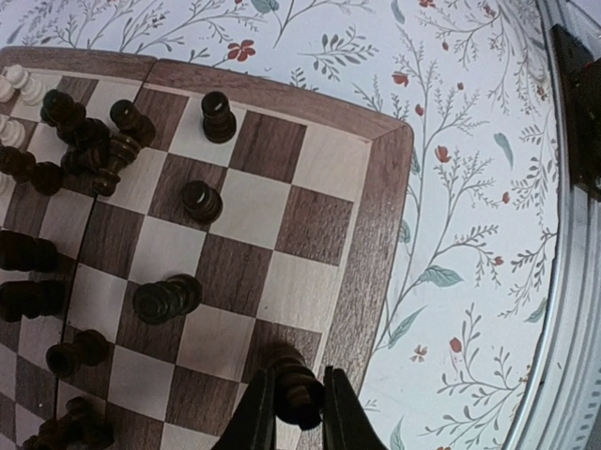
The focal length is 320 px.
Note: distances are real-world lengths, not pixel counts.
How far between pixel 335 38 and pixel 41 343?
0.813ft

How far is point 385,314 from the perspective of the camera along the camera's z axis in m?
0.164

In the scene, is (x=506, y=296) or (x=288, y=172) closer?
(x=288, y=172)

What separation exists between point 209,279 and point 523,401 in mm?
228

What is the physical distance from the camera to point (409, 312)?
166mm

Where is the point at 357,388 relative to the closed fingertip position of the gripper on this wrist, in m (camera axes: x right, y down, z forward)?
(0.027, 0.026, 0.040)

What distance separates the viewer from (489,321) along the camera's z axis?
0.560 feet

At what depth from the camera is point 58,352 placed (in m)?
0.090

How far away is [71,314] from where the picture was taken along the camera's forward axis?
12.0 centimetres

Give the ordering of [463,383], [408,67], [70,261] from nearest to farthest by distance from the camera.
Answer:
[70,261], [463,383], [408,67]

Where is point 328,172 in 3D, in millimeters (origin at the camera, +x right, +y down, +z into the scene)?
(14, -22, 146)

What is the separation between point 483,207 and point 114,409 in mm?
236

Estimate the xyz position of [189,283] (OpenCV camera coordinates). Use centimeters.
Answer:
(-4.4, 2.6, 12.3)

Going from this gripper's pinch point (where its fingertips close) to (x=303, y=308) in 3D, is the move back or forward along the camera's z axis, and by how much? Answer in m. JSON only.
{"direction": "forward", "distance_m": 0.042}

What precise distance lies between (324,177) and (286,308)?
6.1 centimetres

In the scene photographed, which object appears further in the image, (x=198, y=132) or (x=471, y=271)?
(x=471, y=271)

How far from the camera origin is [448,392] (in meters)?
0.161

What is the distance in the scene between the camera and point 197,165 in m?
0.139

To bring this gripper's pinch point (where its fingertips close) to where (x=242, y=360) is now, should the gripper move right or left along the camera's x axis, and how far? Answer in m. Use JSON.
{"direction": "left", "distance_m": 0.024}

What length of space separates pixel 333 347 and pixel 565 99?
29.9 centimetres

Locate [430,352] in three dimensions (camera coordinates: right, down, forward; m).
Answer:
(0.077, 0.076, 0.164)

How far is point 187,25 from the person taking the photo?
178 mm

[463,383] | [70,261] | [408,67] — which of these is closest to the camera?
[70,261]

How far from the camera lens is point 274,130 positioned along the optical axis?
0.146m

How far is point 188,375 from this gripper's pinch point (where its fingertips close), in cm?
5.9

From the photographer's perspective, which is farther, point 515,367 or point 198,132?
point 515,367

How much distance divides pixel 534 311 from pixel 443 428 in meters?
0.102
